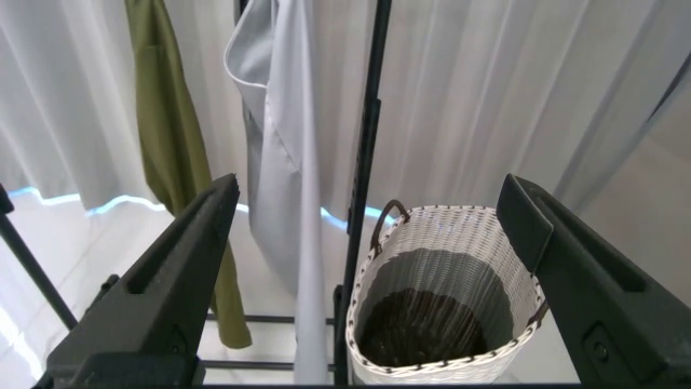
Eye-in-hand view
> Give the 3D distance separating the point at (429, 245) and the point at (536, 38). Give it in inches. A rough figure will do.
30
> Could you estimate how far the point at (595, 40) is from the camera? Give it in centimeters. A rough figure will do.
110
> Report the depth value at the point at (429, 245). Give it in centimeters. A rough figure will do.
93
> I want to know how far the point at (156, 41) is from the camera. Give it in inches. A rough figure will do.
20
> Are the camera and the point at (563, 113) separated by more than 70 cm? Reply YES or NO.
YES.
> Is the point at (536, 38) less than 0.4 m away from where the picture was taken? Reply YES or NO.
NO.
